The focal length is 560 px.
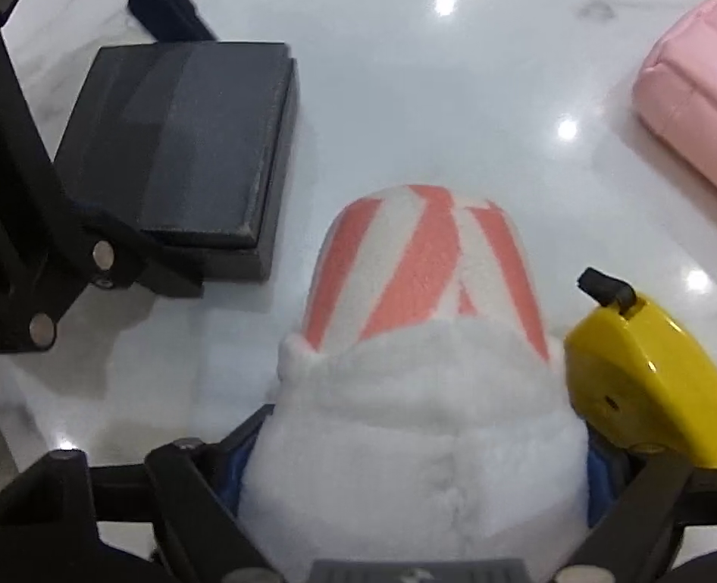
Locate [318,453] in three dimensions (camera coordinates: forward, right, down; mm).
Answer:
(89, -7, 26)

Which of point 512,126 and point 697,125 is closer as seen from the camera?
point 697,125

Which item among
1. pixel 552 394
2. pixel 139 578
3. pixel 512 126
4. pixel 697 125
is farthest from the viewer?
pixel 512 126

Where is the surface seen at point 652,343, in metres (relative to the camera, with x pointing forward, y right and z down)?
(0.124, 0.071, 0.013)

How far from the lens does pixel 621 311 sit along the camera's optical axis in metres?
0.130

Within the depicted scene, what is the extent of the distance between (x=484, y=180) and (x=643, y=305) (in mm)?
85

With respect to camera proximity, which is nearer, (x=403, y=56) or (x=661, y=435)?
(x=661, y=435)

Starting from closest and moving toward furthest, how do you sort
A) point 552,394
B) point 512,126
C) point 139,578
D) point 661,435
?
point 139,578 → point 552,394 → point 661,435 → point 512,126

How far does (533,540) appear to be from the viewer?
0.085 m

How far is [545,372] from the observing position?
96 millimetres

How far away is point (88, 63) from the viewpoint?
0.228m

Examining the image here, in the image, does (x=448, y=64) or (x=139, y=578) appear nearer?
(x=139, y=578)

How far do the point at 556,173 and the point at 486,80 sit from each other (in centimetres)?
4.8

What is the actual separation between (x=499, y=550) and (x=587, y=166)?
15.9 cm

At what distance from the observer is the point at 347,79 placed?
210 mm

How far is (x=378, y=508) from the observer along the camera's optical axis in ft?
0.271

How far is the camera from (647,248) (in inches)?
7.36

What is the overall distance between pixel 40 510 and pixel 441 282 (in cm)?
7.9

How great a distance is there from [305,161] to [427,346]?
128 mm

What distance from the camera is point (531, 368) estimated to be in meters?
0.094

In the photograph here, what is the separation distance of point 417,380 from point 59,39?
0.851 ft

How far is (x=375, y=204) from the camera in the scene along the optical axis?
10.8 centimetres

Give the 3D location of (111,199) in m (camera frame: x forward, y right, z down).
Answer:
(0.153, -0.072, -0.026)
